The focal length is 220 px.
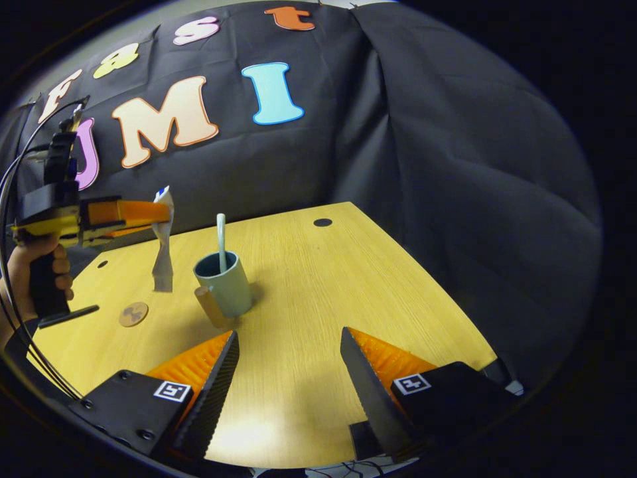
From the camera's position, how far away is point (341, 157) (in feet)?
2.410

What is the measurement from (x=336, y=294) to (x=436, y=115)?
0.697 m

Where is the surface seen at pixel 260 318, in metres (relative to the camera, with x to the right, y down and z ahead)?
(-0.091, 0.147, 0.314)

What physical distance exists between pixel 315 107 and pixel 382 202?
1.622 ft

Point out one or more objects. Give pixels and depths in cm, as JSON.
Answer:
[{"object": "cup", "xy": [225, 284], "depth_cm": 28.5}]

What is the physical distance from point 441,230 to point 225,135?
84.3 centimetres

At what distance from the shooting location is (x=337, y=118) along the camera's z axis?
2.132 feet

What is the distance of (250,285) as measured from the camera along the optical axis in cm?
39.6

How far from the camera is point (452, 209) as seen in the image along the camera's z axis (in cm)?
62.2

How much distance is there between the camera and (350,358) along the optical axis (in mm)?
118

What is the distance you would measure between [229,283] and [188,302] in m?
0.155

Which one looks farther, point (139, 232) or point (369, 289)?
point (139, 232)

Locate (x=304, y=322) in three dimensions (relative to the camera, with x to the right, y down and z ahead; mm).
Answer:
(-18, 144, 303)

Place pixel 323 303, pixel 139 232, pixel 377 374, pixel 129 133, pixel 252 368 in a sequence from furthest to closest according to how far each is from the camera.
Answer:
1. pixel 139 232
2. pixel 129 133
3. pixel 323 303
4. pixel 252 368
5. pixel 377 374

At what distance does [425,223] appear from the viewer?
0.775 metres

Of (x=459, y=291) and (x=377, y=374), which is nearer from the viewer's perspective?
(x=377, y=374)

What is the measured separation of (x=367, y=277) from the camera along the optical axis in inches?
15.39

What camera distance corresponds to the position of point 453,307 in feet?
0.949
